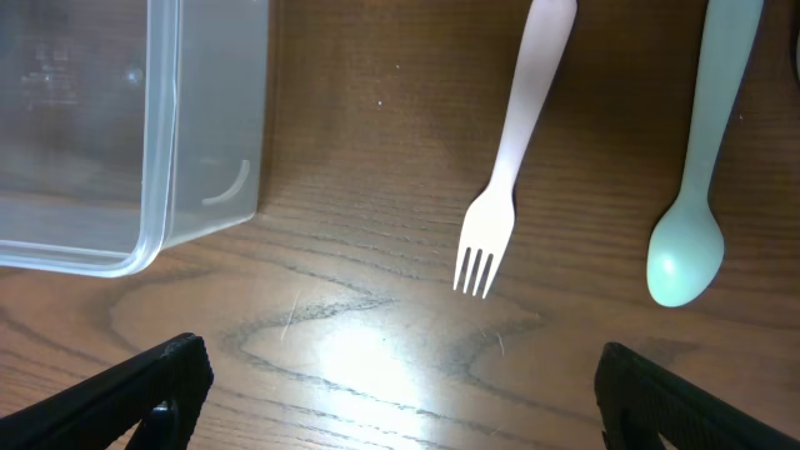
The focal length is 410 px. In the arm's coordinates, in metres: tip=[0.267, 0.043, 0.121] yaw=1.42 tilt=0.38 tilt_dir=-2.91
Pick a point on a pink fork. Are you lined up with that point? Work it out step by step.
Pink fork: pixel (508, 188)
Going straight down, the gripper lands at: (432, 267)
Offset right in the image ≈ 0.040 m
Offset up in the image ≈ 0.044 m
Image right, in the arm's axes = (cos(yaw), sin(yaw)) = (cos(1.42), sin(1.42)) = (0.150, 0.989)
Image up, in the arm's axes = (-sin(yaw), cos(yaw)) = (-0.989, 0.150)
Move = offset right * image right + offset up * image up = 0.040 * (0.150, 0.989) + 0.044 * (-0.989, 0.150) = (-0.038, 0.046) m
Target = tip + move = (0.267, 0.043) + (-0.038, 0.046) = (0.229, 0.089) m
Length of the move = sqrt((-0.038)^2 + 0.046^2) = 0.060 m
Lined up (within 0.02 m)? 0.060 >= 0.02, so no
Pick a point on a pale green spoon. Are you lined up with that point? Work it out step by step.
Pale green spoon: pixel (694, 225)
Going straight down, the gripper lands at: (432, 267)
Offset right in the image ≈ 0.130 m
Offset up in the image ≈ 0.026 m
Image right, in the arm's axes = (cos(yaw), sin(yaw)) = (cos(1.42), sin(1.42)) = (0.150, 0.989)
Image up, in the arm's axes = (-sin(yaw), cos(yaw)) = (-0.989, 0.150)
Move = offset right * image right + offset up * image up = 0.130 * (0.150, 0.989) + 0.026 * (-0.989, 0.150) = (-0.006, 0.132) m
Target = tip + move = (0.267, 0.043) + (-0.006, 0.132) = (0.261, 0.175) m
Length of the move = sqrt((-0.006)^2 + 0.132^2) = 0.132 m
Lined up (within 0.02 m)? 0.132 >= 0.02, so no
